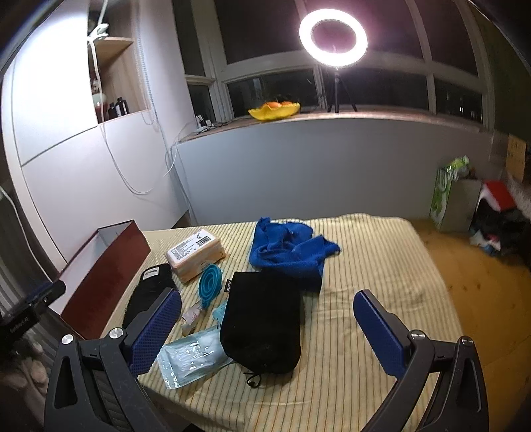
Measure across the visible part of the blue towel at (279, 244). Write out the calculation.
True span ~ 14.3 cm
Edge pixels: (253, 238), (326, 257)
Span in pixels = sqrt((326 - 253)**2 + (257 - 238)**2) = 75 px
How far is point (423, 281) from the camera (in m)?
0.255
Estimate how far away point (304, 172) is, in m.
0.740
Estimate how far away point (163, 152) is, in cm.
75.4
